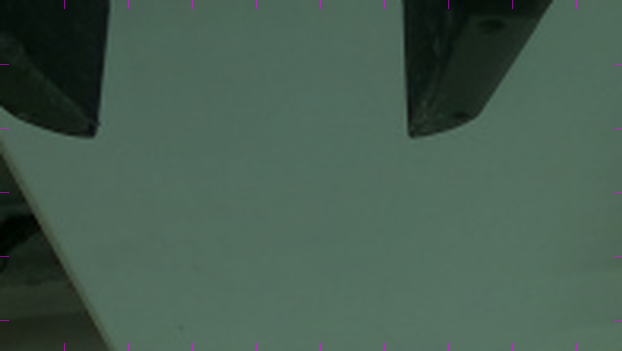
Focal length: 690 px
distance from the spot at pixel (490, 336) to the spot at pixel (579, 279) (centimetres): 6.7
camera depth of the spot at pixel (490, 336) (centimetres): 39.0
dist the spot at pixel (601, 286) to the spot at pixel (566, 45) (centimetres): 19.7
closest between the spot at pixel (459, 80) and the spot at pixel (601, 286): spot at pixel (459, 80)
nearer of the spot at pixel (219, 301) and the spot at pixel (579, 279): spot at pixel (219, 301)
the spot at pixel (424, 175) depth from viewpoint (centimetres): 24.4
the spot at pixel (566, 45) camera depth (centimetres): 20.0
